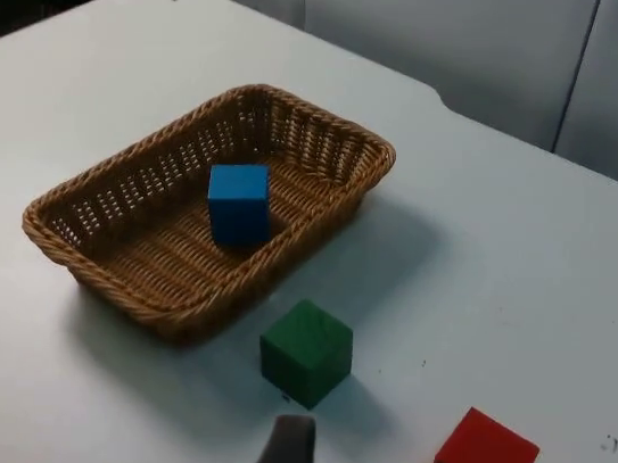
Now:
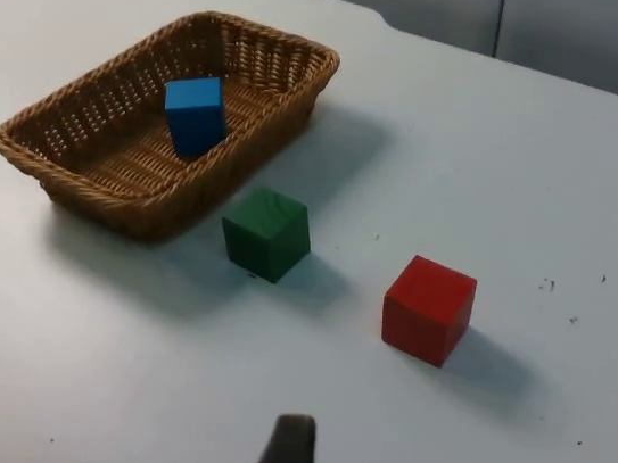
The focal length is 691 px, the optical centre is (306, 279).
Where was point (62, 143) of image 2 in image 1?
[94, 222]
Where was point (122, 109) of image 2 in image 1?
[161, 185]
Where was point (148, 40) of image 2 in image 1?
[195, 113]
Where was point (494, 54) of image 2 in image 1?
[554, 147]
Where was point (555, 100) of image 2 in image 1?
out of view
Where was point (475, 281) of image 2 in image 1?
[537, 450]
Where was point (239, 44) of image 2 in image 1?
[289, 123]
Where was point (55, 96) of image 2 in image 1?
[92, 172]
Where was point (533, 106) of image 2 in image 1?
[597, 218]
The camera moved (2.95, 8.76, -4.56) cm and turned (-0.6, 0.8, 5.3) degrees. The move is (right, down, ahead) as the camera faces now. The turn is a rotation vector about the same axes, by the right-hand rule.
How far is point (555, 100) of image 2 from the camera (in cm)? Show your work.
Same point in image 1: out of view, so can't triangulate
Estimated depth ≈ 72.9 cm
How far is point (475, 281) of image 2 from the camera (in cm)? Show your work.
Same point in image 1: (537, 450)
Lens distortion: small
Corrected for the turn = (537, 450) rotated by (0.6, -0.8, -5.3) degrees = (540, 420)
Shift in y = 420 - 281 = 139 px
Pixels from centre = 420 - 279 = 141 px
Depth = (focal length * move down - pixels from centre * move ahead) / shift = (691 * 8.76 - 141 * (-4.56)) / 139 = (6053.16 - (-642.96)) / 139 = 6696.12 / 139 = 48.2 cm
